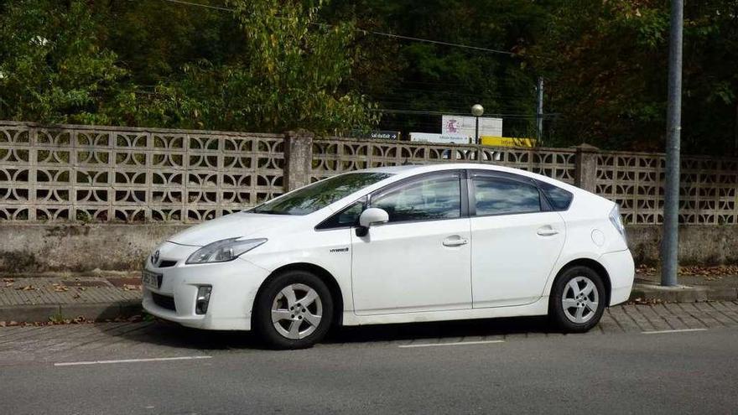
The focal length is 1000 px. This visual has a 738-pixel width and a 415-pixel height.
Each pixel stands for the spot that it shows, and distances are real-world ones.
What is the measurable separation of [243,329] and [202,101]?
24.3 ft

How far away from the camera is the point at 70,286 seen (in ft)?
36.0

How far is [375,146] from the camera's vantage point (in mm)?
13336

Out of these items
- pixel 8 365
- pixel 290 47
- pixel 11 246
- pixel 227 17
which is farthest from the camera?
pixel 227 17

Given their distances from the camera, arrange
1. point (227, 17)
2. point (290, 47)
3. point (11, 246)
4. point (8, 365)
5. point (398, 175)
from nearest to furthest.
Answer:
1. point (8, 365)
2. point (398, 175)
3. point (11, 246)
4. point (290, 47)
5. point (227, 17)

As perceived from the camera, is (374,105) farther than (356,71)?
No

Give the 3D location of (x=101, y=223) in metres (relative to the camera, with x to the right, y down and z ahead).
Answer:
(-3.22, 0.19, 11.99)

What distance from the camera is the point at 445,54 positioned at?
57.6 metres

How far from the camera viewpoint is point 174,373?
726 cm

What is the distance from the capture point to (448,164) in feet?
30.5

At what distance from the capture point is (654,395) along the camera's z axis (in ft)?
22.1

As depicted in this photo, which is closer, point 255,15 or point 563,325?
point 563,325

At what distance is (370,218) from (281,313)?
109 centimetres

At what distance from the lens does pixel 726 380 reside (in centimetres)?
730

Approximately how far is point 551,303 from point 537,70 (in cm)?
1175

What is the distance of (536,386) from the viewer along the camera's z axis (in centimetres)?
694

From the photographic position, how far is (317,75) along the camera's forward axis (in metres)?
14.4

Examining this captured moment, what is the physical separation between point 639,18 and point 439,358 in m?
8.34

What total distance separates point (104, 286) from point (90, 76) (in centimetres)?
590

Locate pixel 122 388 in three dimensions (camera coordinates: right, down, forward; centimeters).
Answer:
(-166, 122, 668)

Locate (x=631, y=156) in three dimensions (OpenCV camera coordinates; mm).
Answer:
(3938, -769, 14953)

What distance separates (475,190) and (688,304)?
4203mm

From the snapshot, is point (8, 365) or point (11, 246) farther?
point (11, 246)
